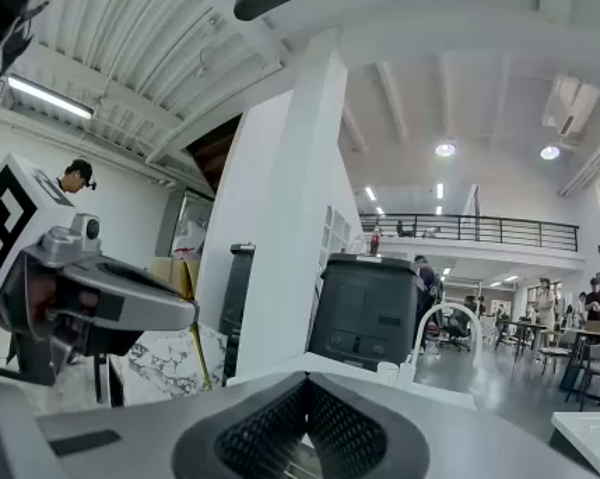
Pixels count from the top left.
how much behind the point at x=390, y=372 is the point at x=467, y=144
Round it. Tell me briefly. 409 centimeters behind.
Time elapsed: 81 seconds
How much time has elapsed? 81 seconds have elapsed.
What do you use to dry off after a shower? A towel
The point at x=220, y=106 and the arched faucet at x=446, y=305: which is further from the camera? Tell me briefly. The point at x=220, y=106.
From this vantage point, how far off is the point at x=178, y=379? Round it. Tell me briefly. About 70 centimeters from the camera.
which one is more distant the point at x=118, y=307 or the point at x=277, y=295
Tell me briefly. Probably the point at x=277, y=295.
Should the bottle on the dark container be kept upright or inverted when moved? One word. Upright
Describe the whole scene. A bright, white indoor space with a high ceiling is seen from a gripper's camera, with dark textured fingers at the bottom. A large dark container stands beside a white pillar, and another gripper-like device is on the left. People and tables are in the background, beneath a balcony with a black railing.
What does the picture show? It shows a gripper's wide-angle view of a large white room with a pillar, a dark container, tables and several people.
